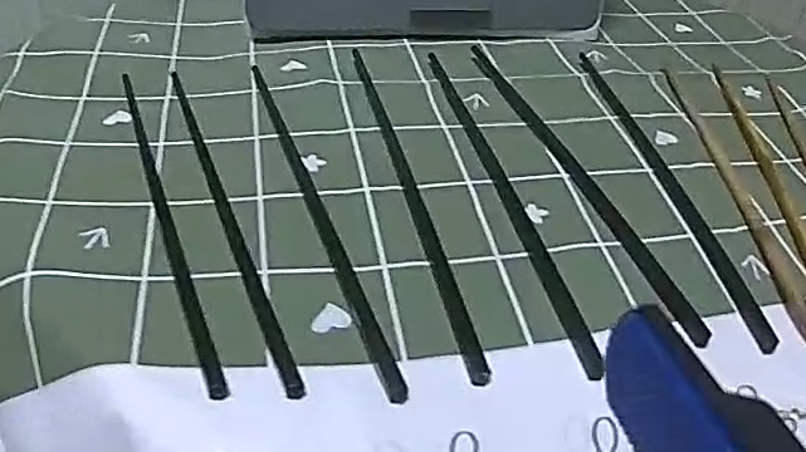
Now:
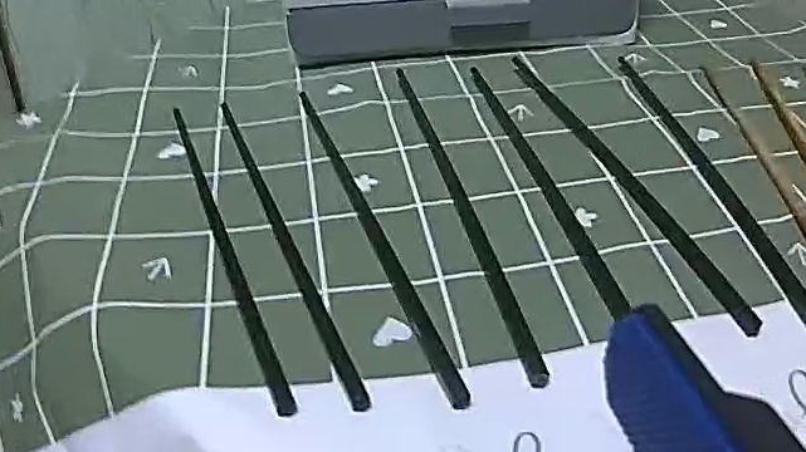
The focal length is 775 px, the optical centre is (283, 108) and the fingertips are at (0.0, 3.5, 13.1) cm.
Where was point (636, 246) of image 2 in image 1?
[587, 247]
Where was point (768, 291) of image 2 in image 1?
[719, 302]
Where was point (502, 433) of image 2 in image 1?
[439, 431]
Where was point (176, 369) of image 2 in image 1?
[108, 343]
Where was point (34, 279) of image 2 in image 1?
out of view
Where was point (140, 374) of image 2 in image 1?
[71, 346]
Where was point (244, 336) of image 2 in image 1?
[179, 314]
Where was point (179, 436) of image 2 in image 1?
[108, 413]
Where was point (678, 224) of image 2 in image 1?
[630, 227]
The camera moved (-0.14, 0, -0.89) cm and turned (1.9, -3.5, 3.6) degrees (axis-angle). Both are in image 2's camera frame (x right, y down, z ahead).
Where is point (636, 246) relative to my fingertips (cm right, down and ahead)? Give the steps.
Match in image 1: (587, 247)
Lens distortion: too large to triangulate
Depth by eye ≈ 31.1 cm
Right of the camera ≈ 15.5 cm
Down from the camera ≈ 6.1 cm
Offset = (right, down, depth) − fingertips = (15.5, 6.1, 31.1) − (0.0, 3.5, 13.1) = (15.5, 2.6, 18.0) cm
Between the fingers? no
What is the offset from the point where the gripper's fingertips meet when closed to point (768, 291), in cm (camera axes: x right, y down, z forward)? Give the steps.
Match in image 1: (719, 302)
Lens distortion: too large to triangulate
Depth by eye ≈ 27.3 cm
Right of the camera ≈ 20.4 cm
Down from the camera ≈ 7.7 cm
Offset = (right, down, depth) − fingertips = (20.4, 7.7, 27.3) − (0.0, 3.5, 13.1) = (20.4, 4.2, 14.2) cm
Between the fingers? no
